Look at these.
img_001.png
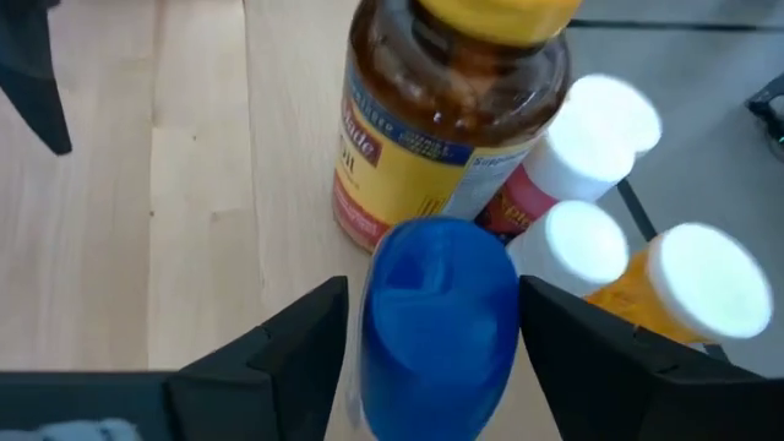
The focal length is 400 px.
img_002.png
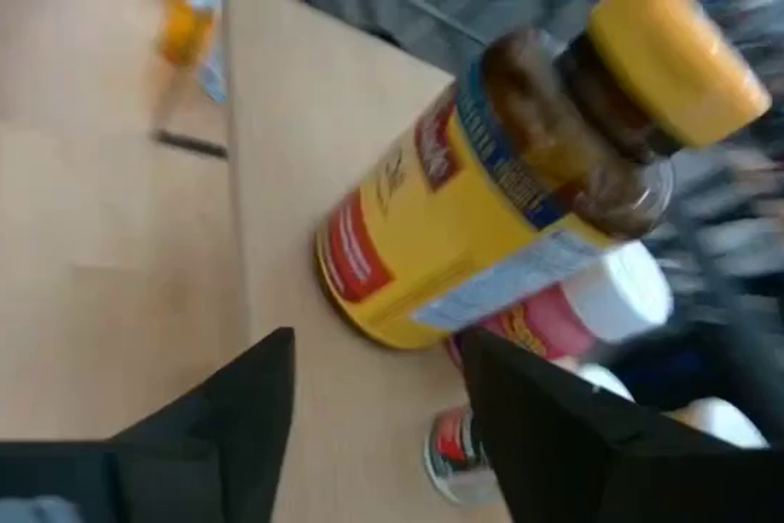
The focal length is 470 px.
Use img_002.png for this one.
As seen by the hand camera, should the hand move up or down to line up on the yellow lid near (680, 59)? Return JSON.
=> {"result": "up"}
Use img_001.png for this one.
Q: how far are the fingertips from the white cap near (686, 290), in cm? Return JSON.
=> {"result_cm": 10.3}
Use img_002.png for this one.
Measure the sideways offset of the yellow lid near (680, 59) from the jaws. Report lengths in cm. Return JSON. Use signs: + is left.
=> {"left_cm": -6.4}
